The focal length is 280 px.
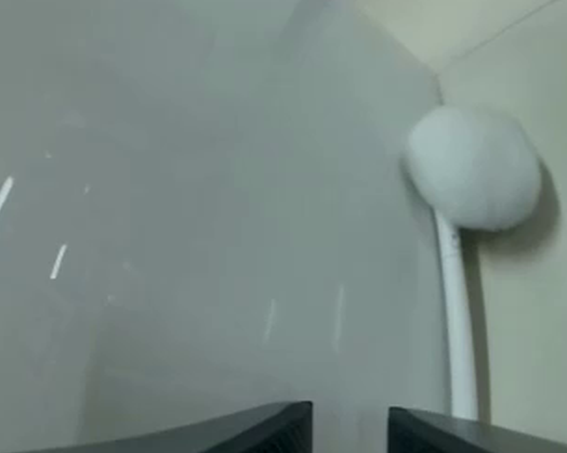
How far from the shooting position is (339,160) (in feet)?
0.704

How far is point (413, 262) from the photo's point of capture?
0.209m

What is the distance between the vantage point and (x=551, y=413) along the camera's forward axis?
11.0cm

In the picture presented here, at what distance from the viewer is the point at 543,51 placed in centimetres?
19.6

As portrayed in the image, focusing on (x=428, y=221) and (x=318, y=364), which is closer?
(x=318, y=364)

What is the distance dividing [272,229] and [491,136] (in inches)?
6.67

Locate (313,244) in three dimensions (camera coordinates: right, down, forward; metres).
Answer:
(0.019, 0.011, 0.181)

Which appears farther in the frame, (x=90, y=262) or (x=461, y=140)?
(x=461, y=140)

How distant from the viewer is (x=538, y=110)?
0.190m

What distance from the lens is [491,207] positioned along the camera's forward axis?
0.169 meters

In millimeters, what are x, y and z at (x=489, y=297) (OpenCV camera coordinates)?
(169, 56, 186)

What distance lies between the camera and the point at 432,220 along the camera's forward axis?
237 millimetres

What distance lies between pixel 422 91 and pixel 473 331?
0.294 m

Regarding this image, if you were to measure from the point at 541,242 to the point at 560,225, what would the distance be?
2.0cm

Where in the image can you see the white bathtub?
(131, 210)

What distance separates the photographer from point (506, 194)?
16.2 cm

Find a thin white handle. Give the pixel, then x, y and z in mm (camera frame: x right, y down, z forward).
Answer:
[461,331], at (141, 83, 183)

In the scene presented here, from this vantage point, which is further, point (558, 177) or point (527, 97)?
point (527, 97)

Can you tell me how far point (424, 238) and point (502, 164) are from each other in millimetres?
91
